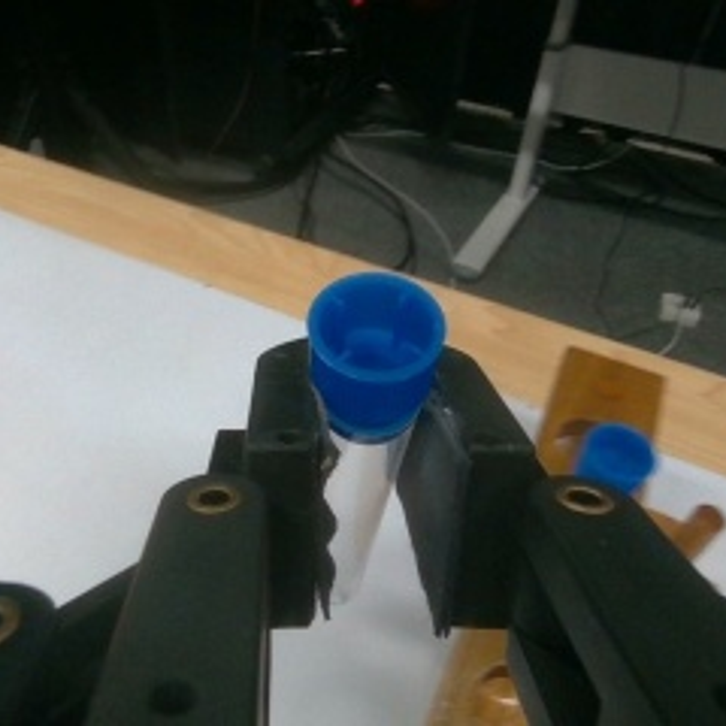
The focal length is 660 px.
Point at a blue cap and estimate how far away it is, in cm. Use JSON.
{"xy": [615, 458], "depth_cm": 15.6}
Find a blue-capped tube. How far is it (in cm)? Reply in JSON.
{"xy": [373, 322], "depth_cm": 7.7}
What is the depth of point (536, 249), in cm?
154.4
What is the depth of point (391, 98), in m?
2.144
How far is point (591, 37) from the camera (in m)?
1.559
